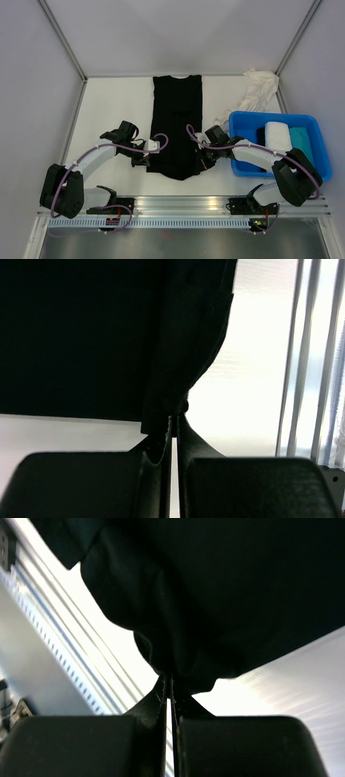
The black t-shirt located at (226,588) right of the gripper? (yes/no) -> yes
Along the approach direction, how far is the black t-shirt located at (226,588) past the fingertips? A rough figure will do. -> It's 4 cm.
